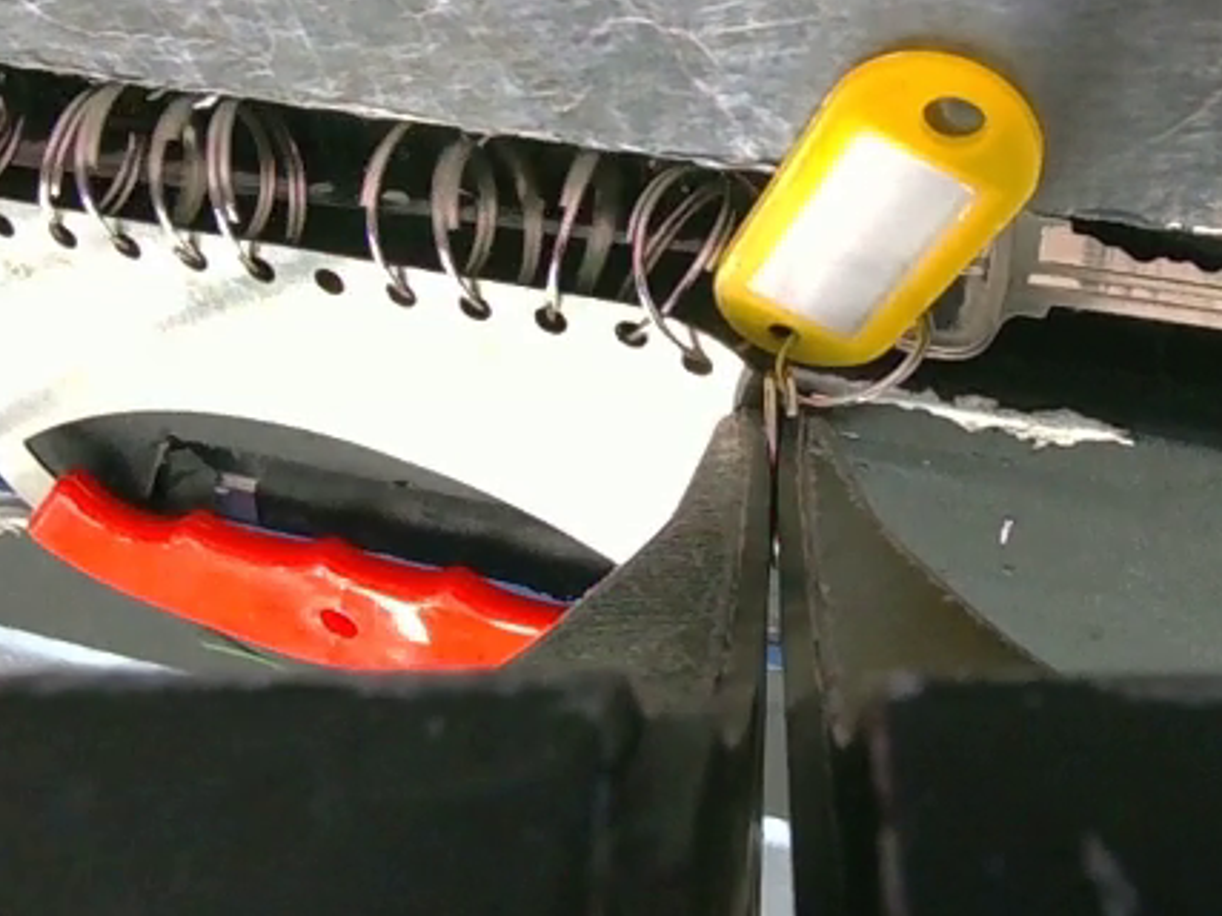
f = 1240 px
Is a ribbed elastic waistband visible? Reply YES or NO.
NO
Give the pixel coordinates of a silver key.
1146,284
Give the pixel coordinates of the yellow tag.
882,207
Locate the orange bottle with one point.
not in view
